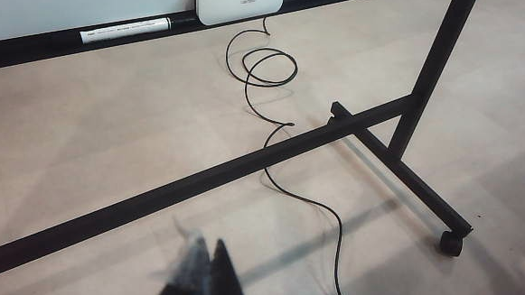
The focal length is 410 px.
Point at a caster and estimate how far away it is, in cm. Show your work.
Location: (450, 241)
Opposite edges: (447, 255), (455, 232)
Apparent size = √((455 - 447)² + (255 - 232)²) = 24 px
Physical size ≈ 6.5 cm
Distance from the camera = focal length × physical size / apparent size = 410 × 6.5 / 24 = 111.0 cm
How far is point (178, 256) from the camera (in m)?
1.000
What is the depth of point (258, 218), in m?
1.101
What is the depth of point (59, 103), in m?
1.391
